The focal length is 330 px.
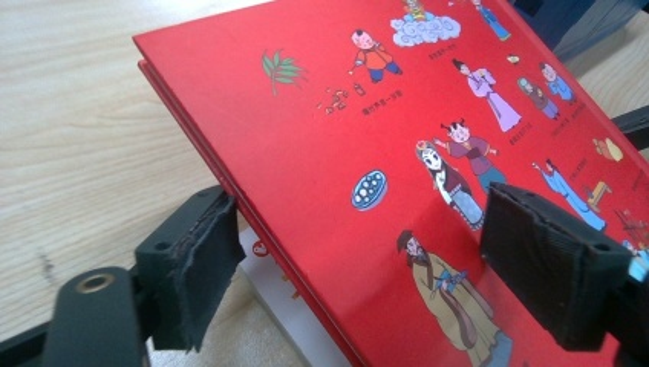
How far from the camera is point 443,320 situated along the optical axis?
0.08m

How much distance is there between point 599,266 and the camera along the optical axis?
0.06 meters

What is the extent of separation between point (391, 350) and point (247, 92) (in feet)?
0.24

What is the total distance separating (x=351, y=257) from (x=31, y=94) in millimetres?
176

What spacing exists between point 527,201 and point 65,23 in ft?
0.80

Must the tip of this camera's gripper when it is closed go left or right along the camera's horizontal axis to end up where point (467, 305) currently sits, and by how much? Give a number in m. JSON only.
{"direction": "right", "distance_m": 0.028}

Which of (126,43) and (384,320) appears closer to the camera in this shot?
(384,320)

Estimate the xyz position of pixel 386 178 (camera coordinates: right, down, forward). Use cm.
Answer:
(1.7, -0.2, 9.2)

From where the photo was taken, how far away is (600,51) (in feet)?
1.08

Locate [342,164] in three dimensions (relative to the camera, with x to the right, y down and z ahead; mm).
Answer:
(5, -5, 89)

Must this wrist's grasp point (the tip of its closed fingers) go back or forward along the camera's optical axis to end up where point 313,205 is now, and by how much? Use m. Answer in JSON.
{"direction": "back", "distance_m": 0.032}

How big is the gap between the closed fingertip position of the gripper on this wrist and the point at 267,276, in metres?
0.04

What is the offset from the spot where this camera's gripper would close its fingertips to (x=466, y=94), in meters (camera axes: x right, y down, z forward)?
(0.045, -0.042, 0.014)

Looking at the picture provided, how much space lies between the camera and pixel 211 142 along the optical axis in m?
0.08

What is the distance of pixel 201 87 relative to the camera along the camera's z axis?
8.3 centimetres

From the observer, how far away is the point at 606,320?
6.2 centimetres

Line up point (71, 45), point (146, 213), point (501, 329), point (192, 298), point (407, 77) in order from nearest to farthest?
point (192, 298) < point (501, 329) < point (407, 77) < point (146, 213) < point (71, 45)

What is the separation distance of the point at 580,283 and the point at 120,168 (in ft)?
0.54

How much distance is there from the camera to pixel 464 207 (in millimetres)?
99

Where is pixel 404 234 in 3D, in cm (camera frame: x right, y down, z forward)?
(2.1, 1.3, 8.8)

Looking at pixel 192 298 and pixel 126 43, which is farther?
pixel 126 43

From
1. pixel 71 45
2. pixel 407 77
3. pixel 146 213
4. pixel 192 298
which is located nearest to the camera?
pixel 192 298

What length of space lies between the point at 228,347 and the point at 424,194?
85 mm

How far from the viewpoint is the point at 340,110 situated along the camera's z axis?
9.6 centimetres

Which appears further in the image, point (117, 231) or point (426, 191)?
point (117, 231)

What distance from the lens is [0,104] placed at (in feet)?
0.49

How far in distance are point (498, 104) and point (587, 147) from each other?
57 mm
